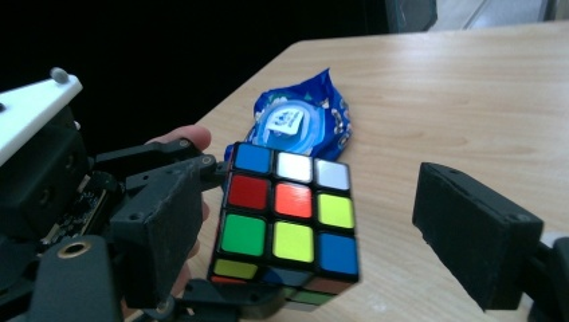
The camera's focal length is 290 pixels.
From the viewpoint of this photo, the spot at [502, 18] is one hundred sixty centimetres away.
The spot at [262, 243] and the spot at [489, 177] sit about twenty-three centimetres from each other.
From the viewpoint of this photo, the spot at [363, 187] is twenty-eight centimetres away.
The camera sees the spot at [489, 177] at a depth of twenty-four centimetres.
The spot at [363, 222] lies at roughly twenty-six centimetres from the camera.
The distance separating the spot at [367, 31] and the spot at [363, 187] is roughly one hundred twenty-nine centimetres.
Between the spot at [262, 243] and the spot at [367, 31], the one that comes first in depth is the spot at [262, 243].
